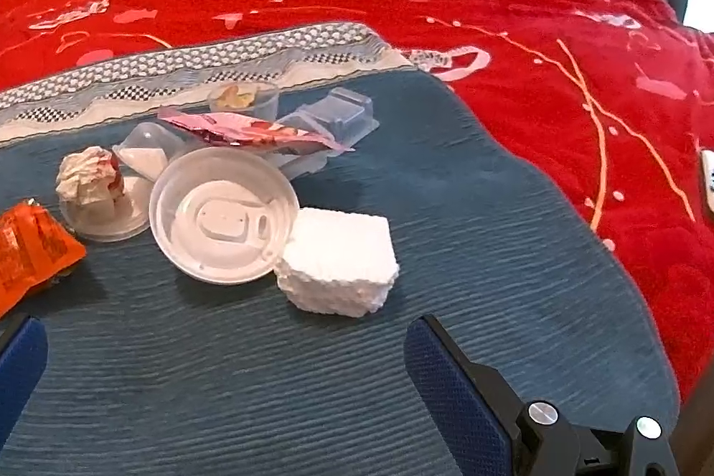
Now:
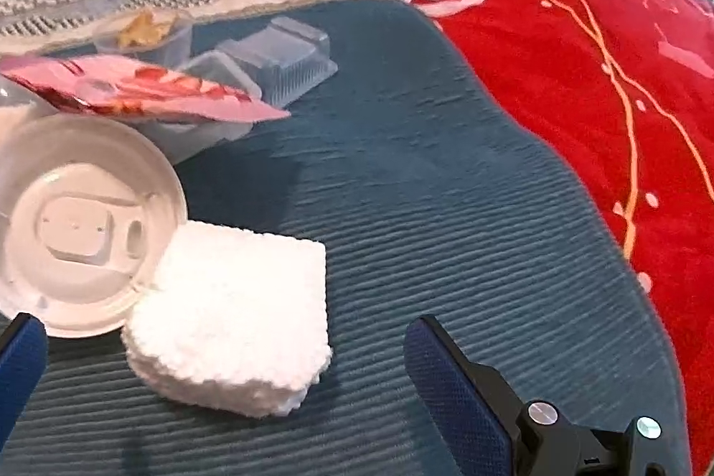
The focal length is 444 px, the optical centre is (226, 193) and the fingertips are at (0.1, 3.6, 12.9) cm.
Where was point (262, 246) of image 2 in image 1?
[350, 220]
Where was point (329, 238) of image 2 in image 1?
[388, 217]
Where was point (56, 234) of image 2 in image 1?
[211, 222]
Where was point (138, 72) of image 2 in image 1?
[252, 123]
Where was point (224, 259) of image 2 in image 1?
[329, 228]
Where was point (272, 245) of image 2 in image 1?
[355, 220]
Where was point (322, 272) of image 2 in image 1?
[387, 233]
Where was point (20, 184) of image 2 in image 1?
[181, 193]
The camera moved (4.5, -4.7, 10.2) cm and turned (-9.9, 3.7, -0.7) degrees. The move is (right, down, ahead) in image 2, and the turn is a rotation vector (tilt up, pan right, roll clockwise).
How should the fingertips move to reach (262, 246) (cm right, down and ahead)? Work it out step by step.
Match in image 1: (350, 220)
Lens distortion: small
Corrected for the turn = (350, 220) rotated by (9.9, -3.7, 0.7) degrees = (320, 145)
Disparity in y = 145 - 246 = -101 px
Pixels from centre = 145 - 193 = -48 px
Depth = (focal length * move down - pixels from centre * move ahead) / disparity = (444 * (-4.7) - (-48) * 10.2) / (-101) = (-2086.8 - (-489.6)) / (-101) = -1597.2 / (-101) = 15.8 cm
Right of the camera = (x - centre x) * depth / focal length = (262 - 226) * 15.8 / 444 = 1.3 cm
Down from the camera = (y - centre y) * depth / focal length = (246 - 193) * 15.8 / 444 = 1.9 cm
From the fingertips = (right, down, depth) - fingertips = (1.3, 1.9, 15.8) - (0.1, 3.6, 12.9) = (1.2, -1.7, 2.9) cm
Between the fingers? no
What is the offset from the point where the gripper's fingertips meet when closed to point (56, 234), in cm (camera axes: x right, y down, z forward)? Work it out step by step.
Match in image 1: (211, 222)
Lens distortion: too large to triangulate
Depth by eye ~ 17.9 cm
Right of the camera ~ -7.3 cm
Down from the camera ~ 1.8 cm
From the fingertips = (right, down, depth) - fingertips = (-7.3, 1.8, 17.9) - (0.1, 3.6, 12.9) = (-7.4, -1.8, 5.0) cm
Between the fingers? no
